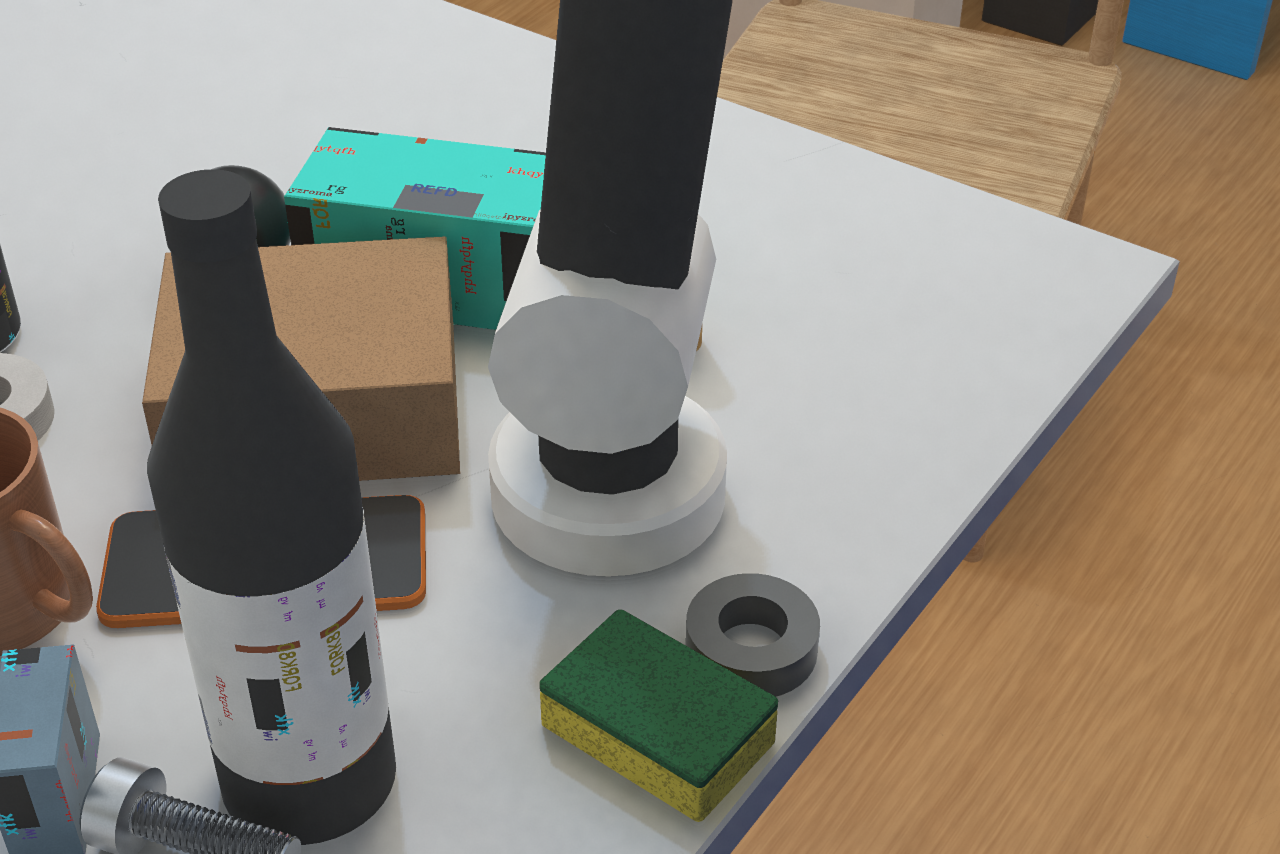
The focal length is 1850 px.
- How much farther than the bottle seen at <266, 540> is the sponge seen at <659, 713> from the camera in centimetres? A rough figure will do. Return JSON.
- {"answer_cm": 13}
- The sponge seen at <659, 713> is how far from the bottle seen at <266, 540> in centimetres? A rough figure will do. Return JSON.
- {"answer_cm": 21}
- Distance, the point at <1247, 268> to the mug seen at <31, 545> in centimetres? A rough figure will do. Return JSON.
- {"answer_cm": 214}
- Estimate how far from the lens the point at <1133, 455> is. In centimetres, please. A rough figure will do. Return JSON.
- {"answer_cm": 232}
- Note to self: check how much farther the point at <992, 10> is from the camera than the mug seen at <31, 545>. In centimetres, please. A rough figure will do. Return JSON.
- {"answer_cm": 230}
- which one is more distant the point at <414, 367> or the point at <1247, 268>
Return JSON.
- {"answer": "point at <1247, 268>"}
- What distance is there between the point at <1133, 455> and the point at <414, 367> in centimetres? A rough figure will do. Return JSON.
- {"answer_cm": 158}
